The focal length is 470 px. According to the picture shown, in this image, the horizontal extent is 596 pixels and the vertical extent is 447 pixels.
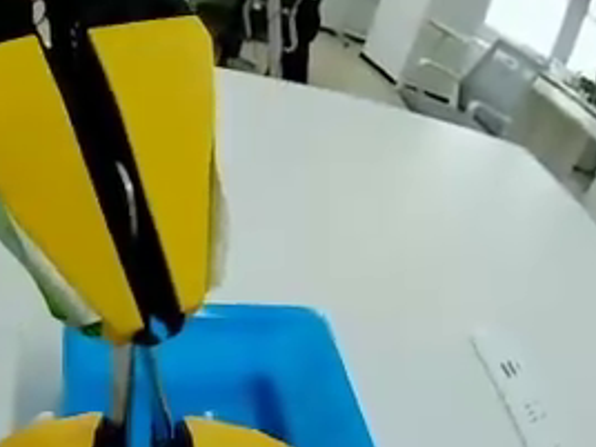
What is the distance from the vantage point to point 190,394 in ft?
0.715

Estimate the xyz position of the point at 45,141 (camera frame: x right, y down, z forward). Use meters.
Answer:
(-0.033, -0.011, 0.056)

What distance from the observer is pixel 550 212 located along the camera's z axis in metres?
0.694

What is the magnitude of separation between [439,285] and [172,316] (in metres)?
0.360

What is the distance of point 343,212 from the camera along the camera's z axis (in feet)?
1.385

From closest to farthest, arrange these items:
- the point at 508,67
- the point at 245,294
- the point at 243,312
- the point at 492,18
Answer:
the point at 243,312
the point at 245,294
the point at 508,67
the point at 492,18

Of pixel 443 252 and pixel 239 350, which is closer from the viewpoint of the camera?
pixel 239 350

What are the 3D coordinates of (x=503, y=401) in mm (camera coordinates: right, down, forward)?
(163, 128, 311)

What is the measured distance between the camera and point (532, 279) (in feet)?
1.573

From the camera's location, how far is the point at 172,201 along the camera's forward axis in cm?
6.3

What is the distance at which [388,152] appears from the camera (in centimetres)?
58.3

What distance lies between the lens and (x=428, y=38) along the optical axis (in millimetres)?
3603

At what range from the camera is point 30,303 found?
21.7 cm

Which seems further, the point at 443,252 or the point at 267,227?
the point at 443,252

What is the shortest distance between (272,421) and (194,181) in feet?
0.629

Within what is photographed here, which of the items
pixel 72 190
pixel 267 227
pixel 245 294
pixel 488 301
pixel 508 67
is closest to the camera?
pixel 72 190

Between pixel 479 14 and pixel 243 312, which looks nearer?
pixel 243 312

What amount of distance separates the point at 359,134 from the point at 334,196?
184 millimetres

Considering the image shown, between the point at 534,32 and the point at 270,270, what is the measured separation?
18.157 ft

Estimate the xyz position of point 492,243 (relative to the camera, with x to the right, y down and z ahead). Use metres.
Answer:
(0.224, 0.023, 0.503)

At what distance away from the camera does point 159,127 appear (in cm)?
6.6

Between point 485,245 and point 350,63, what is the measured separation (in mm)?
3781

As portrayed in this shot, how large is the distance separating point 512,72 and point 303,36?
46.20 inches
